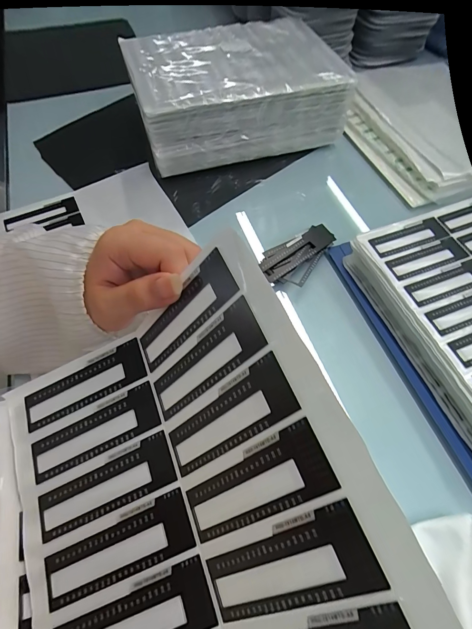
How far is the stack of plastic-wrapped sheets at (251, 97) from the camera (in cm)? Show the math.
Edge pixels: (140, 115), (355, 73)
Physical span ~ 30.7 cm
Apparent span = sqrt((355 - 140)**2 + (115 - 73)**2) = 219 px
Focal length ~ 330 px
Distance from the camera = focal length * physical span / apparent span = 330 * 30.7 / 219 = 46.3 cm
